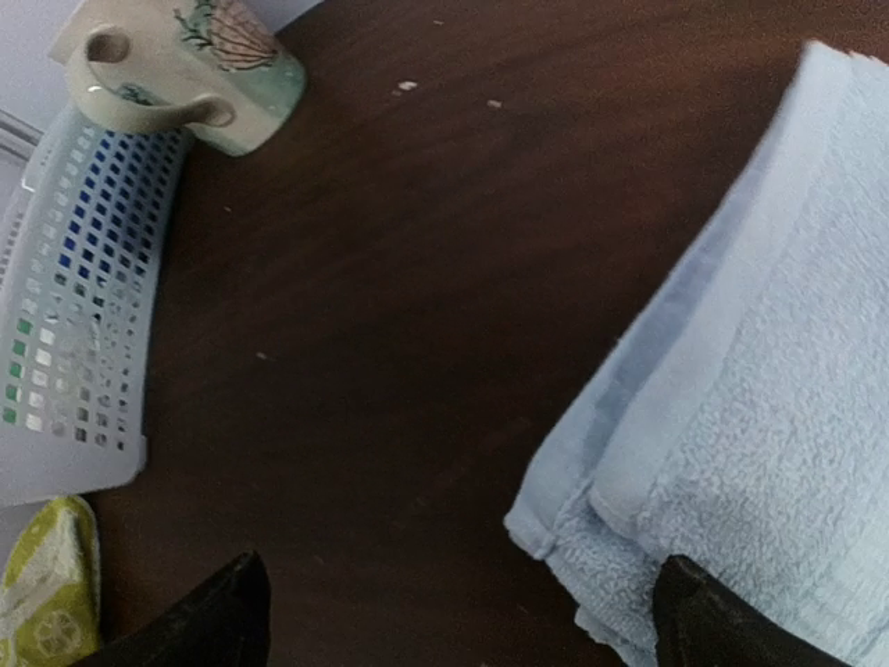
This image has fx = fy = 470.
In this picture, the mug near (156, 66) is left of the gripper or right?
left
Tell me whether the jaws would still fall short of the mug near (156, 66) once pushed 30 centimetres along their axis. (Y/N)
N.
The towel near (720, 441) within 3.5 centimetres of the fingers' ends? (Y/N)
N.
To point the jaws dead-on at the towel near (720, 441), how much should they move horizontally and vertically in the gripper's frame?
Right 5.8 centimetres, up 3.0 centimetres.
